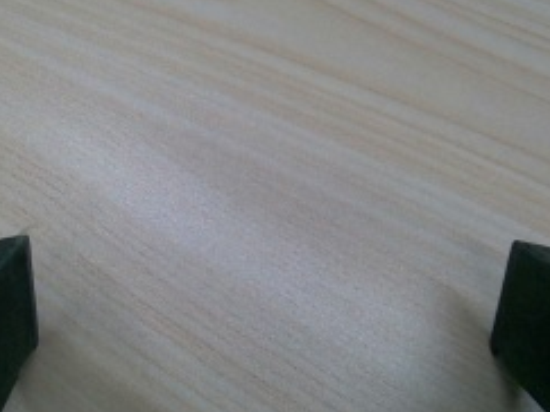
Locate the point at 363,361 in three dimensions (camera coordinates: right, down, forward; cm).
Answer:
(1.7, 3.1, 10.0)

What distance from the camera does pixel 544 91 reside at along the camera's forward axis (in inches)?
5.47

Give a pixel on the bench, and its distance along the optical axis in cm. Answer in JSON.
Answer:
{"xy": [277, 152], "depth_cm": 12.2}

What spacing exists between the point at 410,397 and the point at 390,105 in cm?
7.2

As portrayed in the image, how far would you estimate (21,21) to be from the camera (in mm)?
135

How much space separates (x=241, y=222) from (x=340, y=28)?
68mm

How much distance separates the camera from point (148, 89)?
12.8cm

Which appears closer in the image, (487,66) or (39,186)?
(39,186)

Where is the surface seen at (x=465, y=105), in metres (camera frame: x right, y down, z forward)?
(0.048, -0.026, 0.134)

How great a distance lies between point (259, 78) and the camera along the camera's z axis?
0.133 m

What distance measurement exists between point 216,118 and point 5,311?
7.3 cm

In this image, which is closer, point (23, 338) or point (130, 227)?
point (23, 338)

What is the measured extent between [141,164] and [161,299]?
0.035m

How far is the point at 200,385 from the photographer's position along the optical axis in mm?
94

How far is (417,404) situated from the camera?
97 mm

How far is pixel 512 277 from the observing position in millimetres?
88

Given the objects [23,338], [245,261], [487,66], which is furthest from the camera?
[487,66]

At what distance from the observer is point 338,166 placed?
122 mm
